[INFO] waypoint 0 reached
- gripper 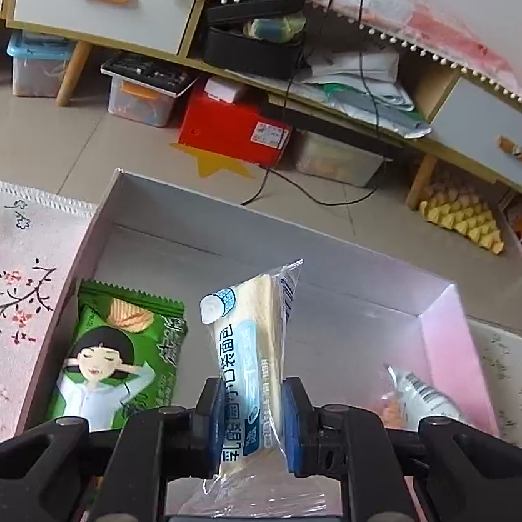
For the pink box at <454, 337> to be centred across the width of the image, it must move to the left.
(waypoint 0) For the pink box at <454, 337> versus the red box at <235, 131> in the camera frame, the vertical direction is down.
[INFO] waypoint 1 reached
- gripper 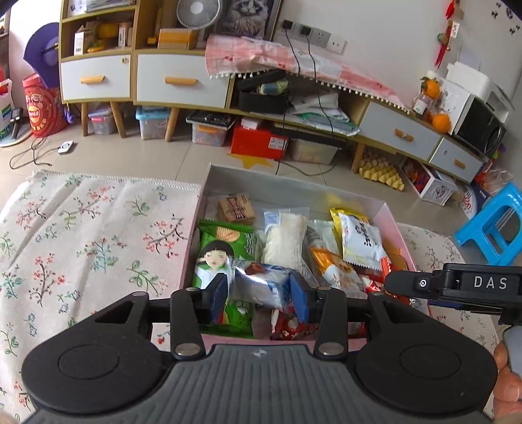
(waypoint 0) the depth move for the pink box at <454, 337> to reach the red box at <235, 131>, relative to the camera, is farther
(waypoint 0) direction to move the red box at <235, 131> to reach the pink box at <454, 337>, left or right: right
